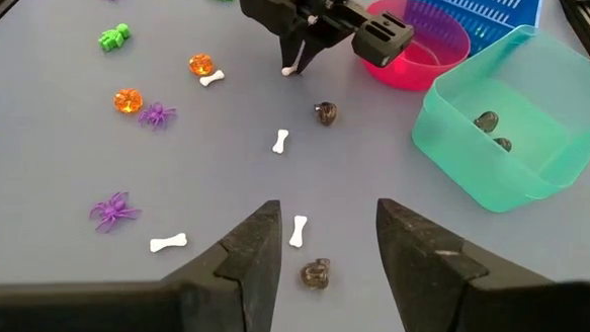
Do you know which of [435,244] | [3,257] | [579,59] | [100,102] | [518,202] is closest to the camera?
[435,244]

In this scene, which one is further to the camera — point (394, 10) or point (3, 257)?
point (394, 10)

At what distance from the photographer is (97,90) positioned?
12.08 inches

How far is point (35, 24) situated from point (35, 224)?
0.780 ft

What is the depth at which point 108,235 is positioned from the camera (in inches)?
9.34

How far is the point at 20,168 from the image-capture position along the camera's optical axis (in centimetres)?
25.6

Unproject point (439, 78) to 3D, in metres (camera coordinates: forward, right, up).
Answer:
(0.277, 0.123, 0.075)

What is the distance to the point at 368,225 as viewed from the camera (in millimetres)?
267

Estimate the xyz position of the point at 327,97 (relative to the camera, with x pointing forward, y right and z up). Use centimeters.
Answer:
(33.9, 3.4, 7.1)

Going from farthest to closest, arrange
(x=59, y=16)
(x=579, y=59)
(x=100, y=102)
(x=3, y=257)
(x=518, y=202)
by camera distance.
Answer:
(x=59, y=16) > (x=579, y=59) > (x=100, y=102) > (x=518, y=202) > (x=3, y=257)

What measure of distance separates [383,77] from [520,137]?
160 millimetres

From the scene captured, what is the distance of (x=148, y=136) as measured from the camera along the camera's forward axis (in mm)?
286

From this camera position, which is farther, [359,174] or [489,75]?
[489,75]

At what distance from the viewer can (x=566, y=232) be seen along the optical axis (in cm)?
28.8

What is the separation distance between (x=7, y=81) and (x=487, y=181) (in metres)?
0.437

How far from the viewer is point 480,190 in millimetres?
283

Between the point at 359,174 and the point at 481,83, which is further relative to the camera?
the point at 481,83

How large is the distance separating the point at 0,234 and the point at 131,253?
91 mm

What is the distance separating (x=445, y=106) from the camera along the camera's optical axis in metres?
0.262

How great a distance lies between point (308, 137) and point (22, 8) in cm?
34.6

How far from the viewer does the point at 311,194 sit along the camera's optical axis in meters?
0.276

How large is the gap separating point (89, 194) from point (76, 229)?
1.10 inches

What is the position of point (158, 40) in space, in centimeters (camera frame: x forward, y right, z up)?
(35.3, -14.8, 13.5)
